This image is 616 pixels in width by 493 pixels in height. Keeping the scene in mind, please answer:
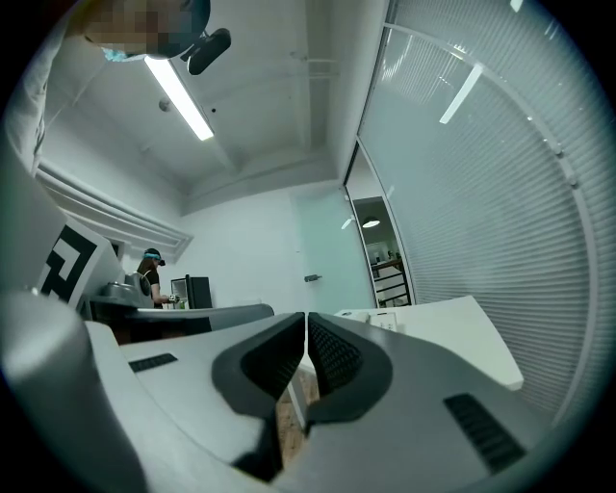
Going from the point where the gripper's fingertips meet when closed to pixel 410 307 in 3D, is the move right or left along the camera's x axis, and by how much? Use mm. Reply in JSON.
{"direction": "right", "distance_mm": 534}

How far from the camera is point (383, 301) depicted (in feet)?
6.635

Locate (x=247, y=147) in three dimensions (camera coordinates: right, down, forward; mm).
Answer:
(-1120, -1712, 2294)

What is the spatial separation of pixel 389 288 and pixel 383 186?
1666mm

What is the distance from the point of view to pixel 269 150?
8.232ft

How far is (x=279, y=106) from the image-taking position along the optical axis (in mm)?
1721

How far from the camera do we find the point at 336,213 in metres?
2.102

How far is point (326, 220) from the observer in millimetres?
2082

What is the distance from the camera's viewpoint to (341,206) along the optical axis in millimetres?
2123

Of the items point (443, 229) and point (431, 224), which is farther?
point (431, 224)

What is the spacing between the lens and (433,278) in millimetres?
752

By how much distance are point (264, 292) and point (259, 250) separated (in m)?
0.591

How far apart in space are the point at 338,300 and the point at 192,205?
308.6cm

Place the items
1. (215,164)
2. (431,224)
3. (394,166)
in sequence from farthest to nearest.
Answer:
(215,164) > (394,166) > (431,224)

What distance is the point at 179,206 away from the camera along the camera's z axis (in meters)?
2.287

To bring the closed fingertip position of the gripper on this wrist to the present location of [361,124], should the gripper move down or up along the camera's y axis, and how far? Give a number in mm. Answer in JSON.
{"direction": "up", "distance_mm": 1215}

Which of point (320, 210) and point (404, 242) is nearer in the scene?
point (404, 242)

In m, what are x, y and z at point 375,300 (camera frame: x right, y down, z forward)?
(0.906, 0.813, 1.773)

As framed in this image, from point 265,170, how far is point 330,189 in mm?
1254

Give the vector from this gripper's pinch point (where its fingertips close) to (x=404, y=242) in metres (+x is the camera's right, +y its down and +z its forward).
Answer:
(0.766, -0.041, 0.919)

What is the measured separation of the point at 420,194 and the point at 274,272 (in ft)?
5.965

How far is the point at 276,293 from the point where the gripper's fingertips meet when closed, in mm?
1938

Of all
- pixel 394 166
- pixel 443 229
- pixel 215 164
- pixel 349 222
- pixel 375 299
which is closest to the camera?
pixel 443 229

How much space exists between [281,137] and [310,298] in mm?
2739

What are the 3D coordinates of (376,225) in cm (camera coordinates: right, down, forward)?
(203.2, -44.4, 408.4)

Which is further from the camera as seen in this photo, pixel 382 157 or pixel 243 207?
pixel 243 207

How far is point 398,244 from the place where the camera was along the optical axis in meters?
1.079
